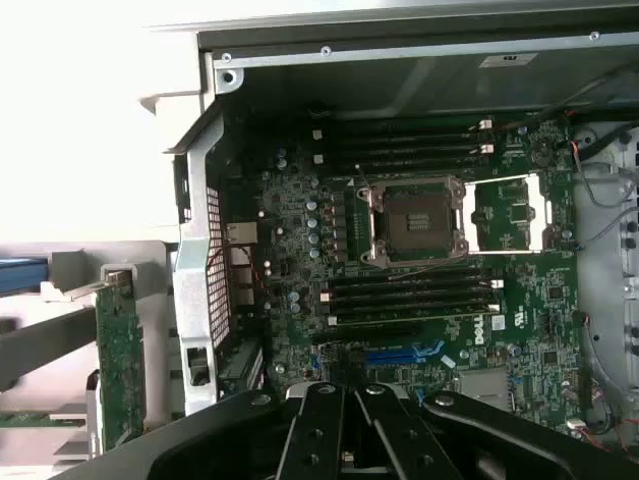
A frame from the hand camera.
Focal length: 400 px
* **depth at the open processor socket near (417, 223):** 350 mm.
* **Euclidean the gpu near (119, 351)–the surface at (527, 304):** 347 mm.
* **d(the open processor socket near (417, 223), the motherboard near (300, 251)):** 105 mm.
